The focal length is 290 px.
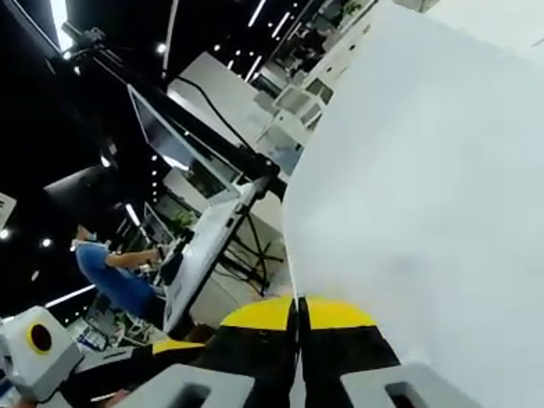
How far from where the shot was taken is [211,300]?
1592 mm

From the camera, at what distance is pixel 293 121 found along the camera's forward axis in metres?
3.363

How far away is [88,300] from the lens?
502.7 centimetres

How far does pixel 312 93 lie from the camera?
9.912 ft

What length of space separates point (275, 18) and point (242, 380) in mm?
5866

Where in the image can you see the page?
[435,193]

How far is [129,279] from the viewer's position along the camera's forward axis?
175.5 centimetres

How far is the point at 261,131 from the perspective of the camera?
4.205 metres

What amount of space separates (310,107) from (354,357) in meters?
3.239

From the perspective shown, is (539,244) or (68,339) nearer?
(539,244)

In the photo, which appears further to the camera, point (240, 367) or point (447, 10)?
point (447, 10)

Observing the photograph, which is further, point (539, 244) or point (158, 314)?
point (158, 314)

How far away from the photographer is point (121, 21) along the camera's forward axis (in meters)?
2.466

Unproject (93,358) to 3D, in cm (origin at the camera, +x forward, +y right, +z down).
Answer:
(20.6, -16.5, 14.7)

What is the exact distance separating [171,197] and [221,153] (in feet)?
17.156

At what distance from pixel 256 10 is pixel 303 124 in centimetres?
293.9

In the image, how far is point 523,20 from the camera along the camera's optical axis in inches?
8.98

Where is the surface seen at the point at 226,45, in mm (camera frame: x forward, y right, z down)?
(4842, -888, -2924)
